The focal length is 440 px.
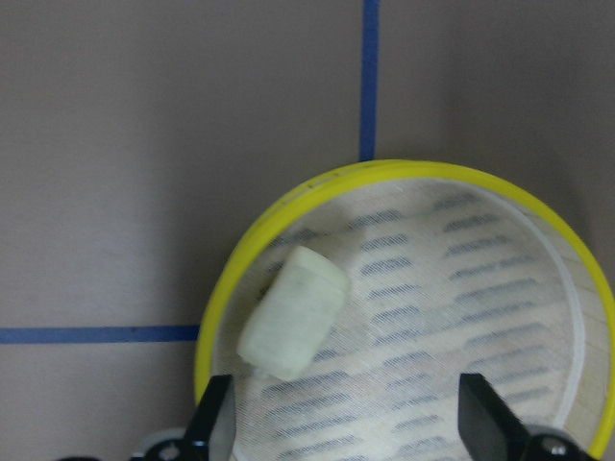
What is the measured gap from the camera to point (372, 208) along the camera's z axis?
250 millimetres

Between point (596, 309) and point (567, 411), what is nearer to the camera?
point (596, 309)

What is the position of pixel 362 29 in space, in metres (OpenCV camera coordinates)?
(0.030, -0.117, 0.258)

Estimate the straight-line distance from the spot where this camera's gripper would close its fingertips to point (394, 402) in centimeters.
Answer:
12.1

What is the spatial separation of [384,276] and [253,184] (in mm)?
94

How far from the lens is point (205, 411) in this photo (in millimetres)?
125

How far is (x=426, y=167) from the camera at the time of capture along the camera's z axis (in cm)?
22.4

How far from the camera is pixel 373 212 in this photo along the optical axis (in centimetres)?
25.1

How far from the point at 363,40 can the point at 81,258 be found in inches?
8.25

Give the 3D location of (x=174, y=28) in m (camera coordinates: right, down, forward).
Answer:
(-0.077, -0.114, 0.250)

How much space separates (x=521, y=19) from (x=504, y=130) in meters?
0.065

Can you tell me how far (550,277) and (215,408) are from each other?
0.695 ft

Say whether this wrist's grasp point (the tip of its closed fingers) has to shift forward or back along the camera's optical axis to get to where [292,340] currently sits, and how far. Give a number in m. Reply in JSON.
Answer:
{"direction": "forward", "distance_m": 0.072}

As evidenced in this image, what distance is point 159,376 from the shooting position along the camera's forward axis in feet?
0.902

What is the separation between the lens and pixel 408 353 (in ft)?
0.865

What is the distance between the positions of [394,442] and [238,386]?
101 millimetres

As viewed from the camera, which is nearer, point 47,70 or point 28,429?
point 47,70

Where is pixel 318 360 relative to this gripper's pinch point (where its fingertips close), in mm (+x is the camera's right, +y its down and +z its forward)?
(-8, 18, 98)

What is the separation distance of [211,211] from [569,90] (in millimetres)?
231

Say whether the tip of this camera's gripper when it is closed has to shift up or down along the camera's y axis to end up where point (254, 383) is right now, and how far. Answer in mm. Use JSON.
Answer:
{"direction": "down", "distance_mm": 30}

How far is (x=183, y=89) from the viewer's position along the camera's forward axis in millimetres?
255

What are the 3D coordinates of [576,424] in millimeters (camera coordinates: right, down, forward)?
(151, 111, 252)

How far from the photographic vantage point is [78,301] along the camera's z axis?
265 mm

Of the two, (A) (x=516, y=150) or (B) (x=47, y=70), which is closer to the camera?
(B) (x=47, y=70)

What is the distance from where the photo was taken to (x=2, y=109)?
0.248 meters
